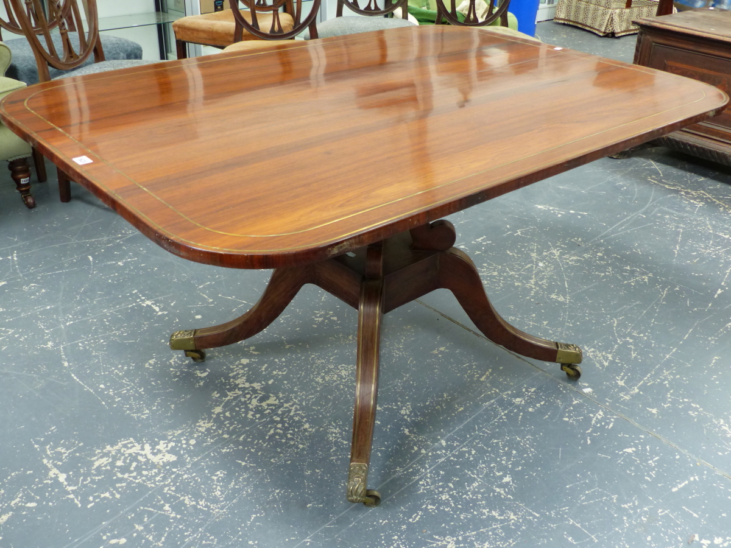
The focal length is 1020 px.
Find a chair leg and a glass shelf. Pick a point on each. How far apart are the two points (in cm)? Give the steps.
Chair leg: pixel (22, 179), depth: about 323.7 cm
Glass shelf: pixel (136, 21), depth: about 416.1 cm
Gap in the image plane: about 75.4 cm
Depth gap = 416.1 - 323.7 = 92.4 cm
Total distance = sqrt(gap in the image plane^2 + depth gap^2) = sqrt(75.4^2 + 92.4^2) = 119.3 cm
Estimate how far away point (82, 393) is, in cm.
255.6
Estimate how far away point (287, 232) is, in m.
1.958
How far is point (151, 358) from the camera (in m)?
2.667
